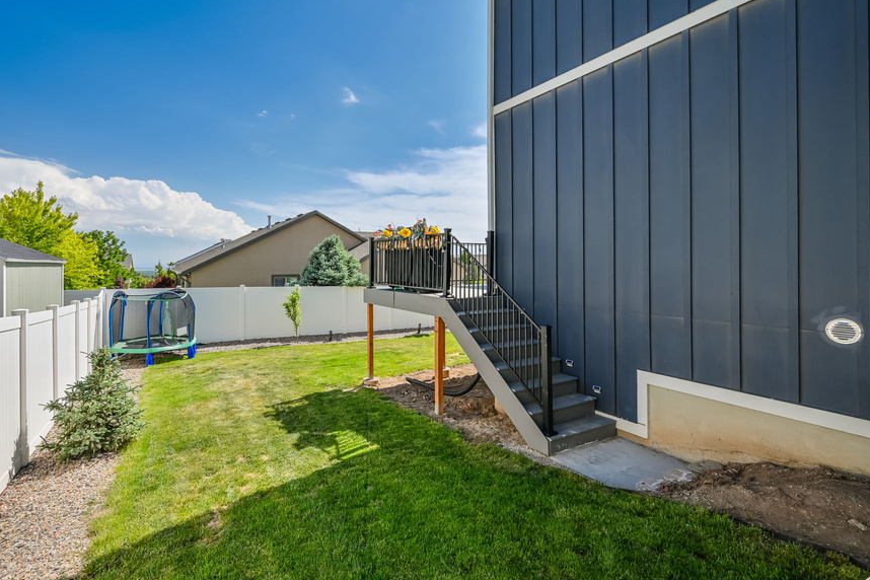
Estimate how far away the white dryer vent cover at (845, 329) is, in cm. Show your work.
Endpoints: (823, 331), (863, 331)
Actual size ≈ 33.2 cm
Size in the image = 863 − 823 = 40 px
Focal length ≈ 390 px
Depth = focal length × actual size ÷ size in the image = 390 × 33.2 ÷ 40 = 323.7 cm
